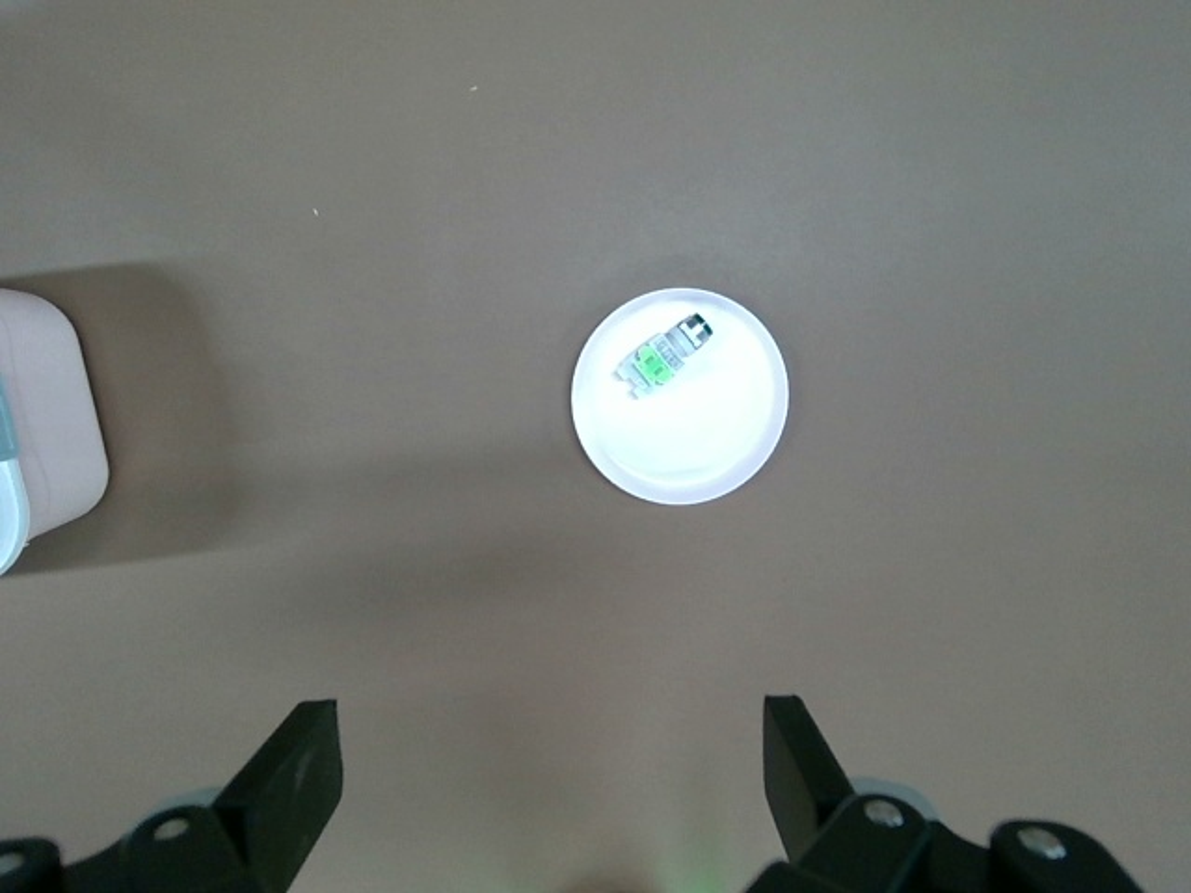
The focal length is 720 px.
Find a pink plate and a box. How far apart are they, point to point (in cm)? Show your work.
Pink plate: pixel (717, 466), depth ≈ 63.4 cm
Box: pixel (47, 438), depth ≈ 53.9 cm
Difference across the image ≈ 52.1 cm
Depth difference = 63.4 - 53.9 = 9.5 cm
Total distance = sqrt(difference across the image^2 + depth difference^2) = sqrt(52.1^2 + 9.5^2) = 53.0 cm
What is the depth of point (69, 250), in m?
0.605
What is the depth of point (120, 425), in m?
0.629
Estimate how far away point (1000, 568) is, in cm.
65.3
